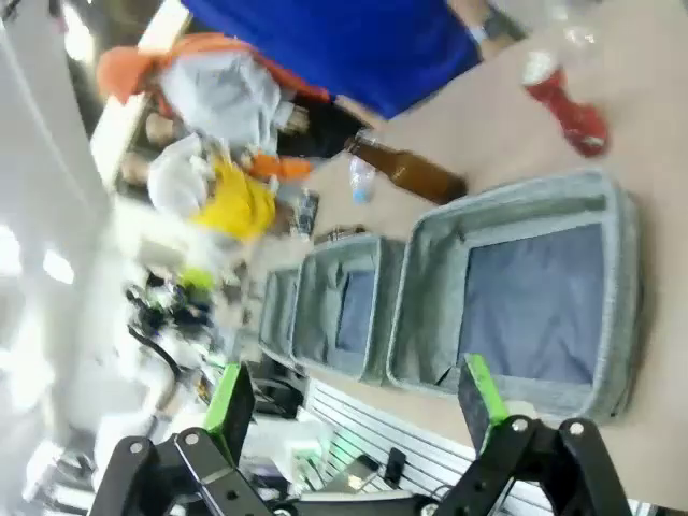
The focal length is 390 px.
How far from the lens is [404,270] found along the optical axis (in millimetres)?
501

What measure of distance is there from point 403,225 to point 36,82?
3.011 m

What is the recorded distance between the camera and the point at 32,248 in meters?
2.877

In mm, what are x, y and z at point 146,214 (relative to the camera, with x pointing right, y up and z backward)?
(-3209, 819, -5725)

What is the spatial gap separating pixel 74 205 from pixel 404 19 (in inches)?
184.15

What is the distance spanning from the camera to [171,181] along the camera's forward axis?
2.429 m

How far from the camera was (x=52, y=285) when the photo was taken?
358.3cm

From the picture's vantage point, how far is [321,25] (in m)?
0.613

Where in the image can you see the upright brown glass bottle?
(414, 173)

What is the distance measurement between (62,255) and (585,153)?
16.449 feet

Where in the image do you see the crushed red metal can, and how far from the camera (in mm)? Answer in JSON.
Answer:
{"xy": [564, 102], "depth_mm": 321}

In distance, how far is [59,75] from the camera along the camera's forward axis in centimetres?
235.1

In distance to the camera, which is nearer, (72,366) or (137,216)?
(72,366)

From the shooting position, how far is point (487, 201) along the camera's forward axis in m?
0.409

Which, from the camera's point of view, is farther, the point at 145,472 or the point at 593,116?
the point at 593,116

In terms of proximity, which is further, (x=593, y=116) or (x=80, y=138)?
(x=80, y=138)

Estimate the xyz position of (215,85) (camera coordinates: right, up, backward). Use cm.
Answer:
(-46.0, 63.8, -123.3)

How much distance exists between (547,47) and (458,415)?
532 mm

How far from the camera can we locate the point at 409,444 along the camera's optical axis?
0.728 metres
